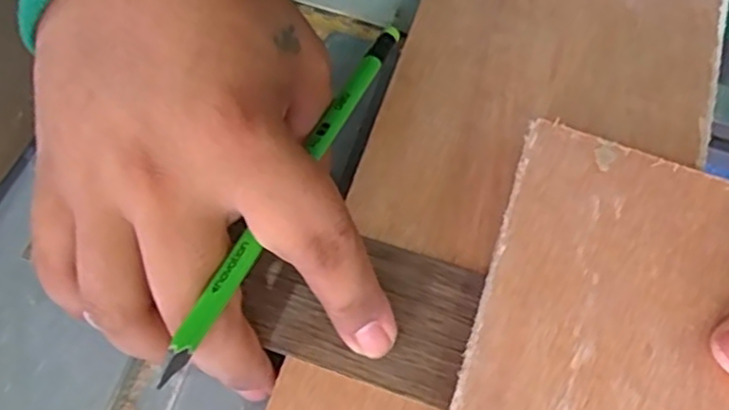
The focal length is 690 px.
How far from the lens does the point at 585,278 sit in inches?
8.76

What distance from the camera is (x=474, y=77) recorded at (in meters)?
0.275

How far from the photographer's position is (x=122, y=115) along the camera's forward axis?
0.184 meters

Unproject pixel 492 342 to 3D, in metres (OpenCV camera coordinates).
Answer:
(0.040, 0.043, 0.213)

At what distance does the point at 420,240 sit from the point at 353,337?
0.150 ft

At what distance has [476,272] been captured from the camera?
0.796 ft

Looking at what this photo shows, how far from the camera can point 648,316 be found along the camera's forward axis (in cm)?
21.9

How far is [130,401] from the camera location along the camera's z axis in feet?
0.809

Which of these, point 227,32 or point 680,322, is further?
point 680,322

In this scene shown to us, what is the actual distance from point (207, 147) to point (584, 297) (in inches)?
5.00

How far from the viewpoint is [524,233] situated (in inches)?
8.96

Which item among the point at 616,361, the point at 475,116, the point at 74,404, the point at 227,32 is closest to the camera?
the point at 227,32

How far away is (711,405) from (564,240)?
2.58 inches

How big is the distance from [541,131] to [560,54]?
0.055 meters

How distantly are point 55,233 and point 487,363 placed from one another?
0.452 ft

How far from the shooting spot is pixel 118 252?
0.196 m

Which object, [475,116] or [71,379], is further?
[475,116]

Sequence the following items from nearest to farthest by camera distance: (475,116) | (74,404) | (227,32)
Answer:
(227,32) < (74,404) < (475,116)

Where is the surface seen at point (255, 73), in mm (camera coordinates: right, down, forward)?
(-30, -36, 188)

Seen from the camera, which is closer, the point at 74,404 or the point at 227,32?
the point at 227,32

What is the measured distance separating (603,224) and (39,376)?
20.2 centimetres

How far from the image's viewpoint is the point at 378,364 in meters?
0.228

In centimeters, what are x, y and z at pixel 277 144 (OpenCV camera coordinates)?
(-2.4, -1.6, 18.7)
